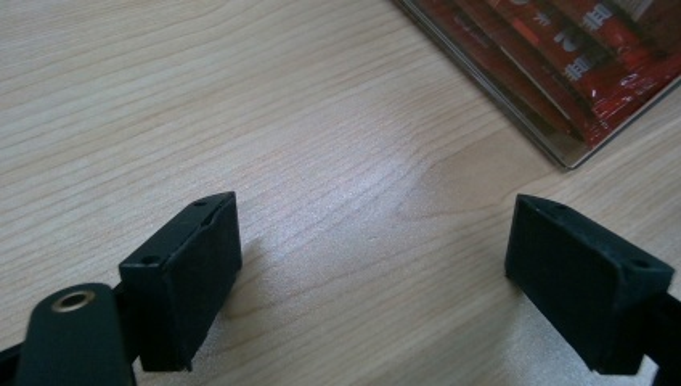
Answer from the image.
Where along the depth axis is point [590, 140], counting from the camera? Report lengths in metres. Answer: 0.107 metres.
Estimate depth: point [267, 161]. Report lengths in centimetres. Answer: 12.2 centimetres.
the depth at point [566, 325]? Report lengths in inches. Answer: 2.9 inches.
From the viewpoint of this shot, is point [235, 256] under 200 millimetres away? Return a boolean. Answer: True
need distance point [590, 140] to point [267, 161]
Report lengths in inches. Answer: 4.1 inches.
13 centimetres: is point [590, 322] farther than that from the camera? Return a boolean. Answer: False
